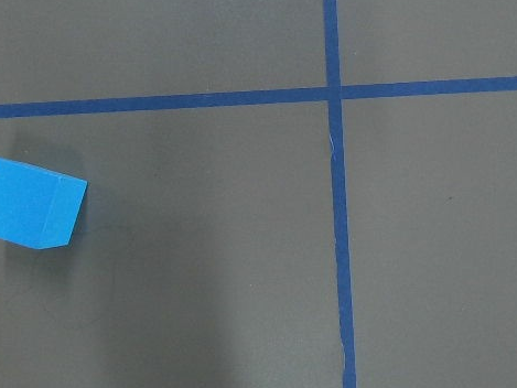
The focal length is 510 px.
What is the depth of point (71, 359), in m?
0.376
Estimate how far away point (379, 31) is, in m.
0.381
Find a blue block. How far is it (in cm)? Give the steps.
Position in the image: (27, 206)
Edge pixels: (16, 243), (38, 168)
Apparent span = sqrt((38 - 16)**2 + (243 - 168)**2) = 78 px
Physical span ~ 5.0 cm
Distance from the camera = focal length * physical span / apparent span = 510 * 5.0 / 78 = 32.7 cm
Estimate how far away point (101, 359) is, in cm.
37.6
